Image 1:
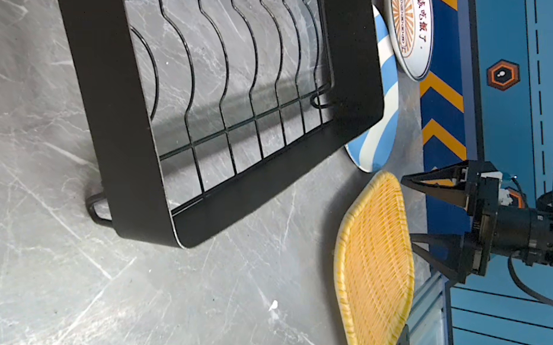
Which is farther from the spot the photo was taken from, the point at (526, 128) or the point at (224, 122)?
The point at (526, 128) is deeper.
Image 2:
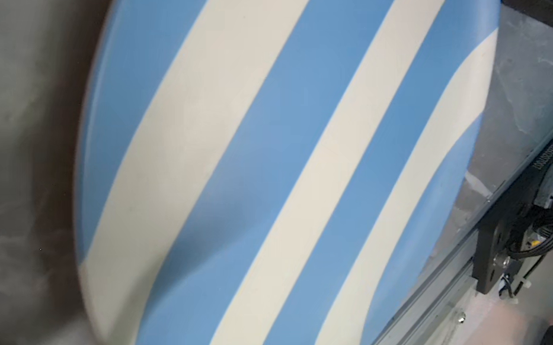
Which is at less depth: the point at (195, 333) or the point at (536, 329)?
the point at (195, 333)
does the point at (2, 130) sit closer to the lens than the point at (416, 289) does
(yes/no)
yes
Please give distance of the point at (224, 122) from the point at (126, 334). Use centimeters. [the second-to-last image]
It comes to 15.3 centimeters.
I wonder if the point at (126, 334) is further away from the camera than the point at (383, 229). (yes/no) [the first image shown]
no
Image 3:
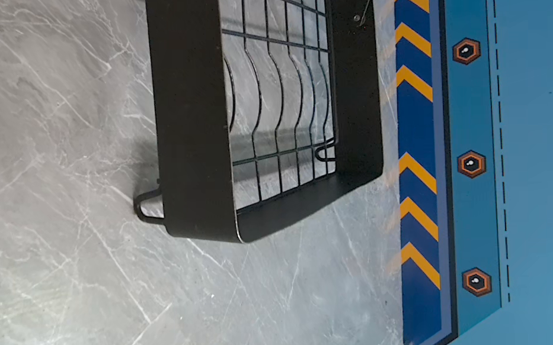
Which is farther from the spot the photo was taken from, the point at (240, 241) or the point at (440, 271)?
I'd go with the point at (440, 271).
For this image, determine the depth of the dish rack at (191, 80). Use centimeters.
Roughly 19.7 centimeters from the viewpoint.
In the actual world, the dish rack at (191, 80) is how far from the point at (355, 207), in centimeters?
42.7 centimeters
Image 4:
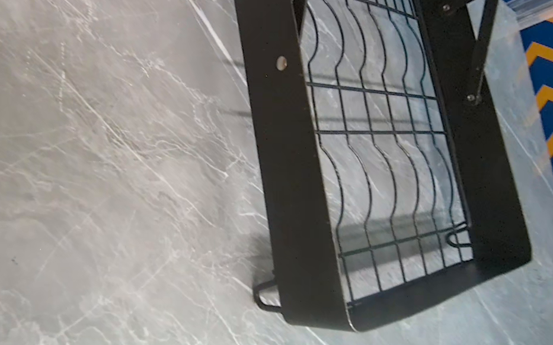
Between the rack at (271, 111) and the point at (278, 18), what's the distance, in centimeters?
The distance is about 5.6 centimeters.
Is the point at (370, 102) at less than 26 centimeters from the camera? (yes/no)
no
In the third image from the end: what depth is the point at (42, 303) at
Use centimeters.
It's 8.8 centimeters away.
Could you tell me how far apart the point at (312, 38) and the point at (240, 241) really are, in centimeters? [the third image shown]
They're about 31.0 centimeters apart.
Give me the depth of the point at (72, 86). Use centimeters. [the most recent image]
About 21.5 centimeters from the camera.
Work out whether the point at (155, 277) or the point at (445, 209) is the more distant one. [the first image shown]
The point at (445, 209) is deeper.
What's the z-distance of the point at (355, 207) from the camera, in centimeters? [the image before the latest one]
58.9 centimeters or so.
